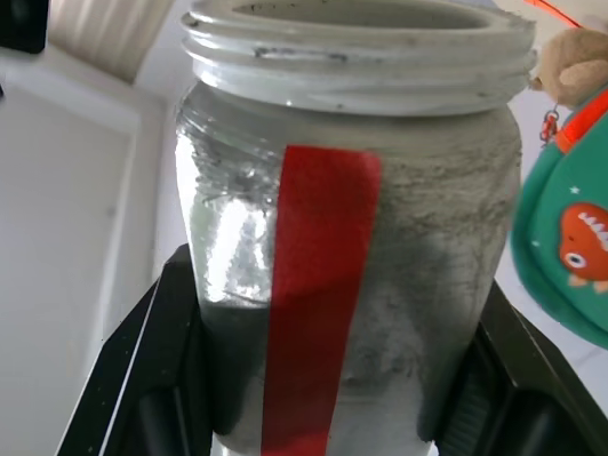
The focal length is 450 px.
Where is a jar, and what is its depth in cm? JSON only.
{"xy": [348, 135], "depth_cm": 5.4}
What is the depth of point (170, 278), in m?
0.073
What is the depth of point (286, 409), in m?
0.066
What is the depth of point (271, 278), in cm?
5.8
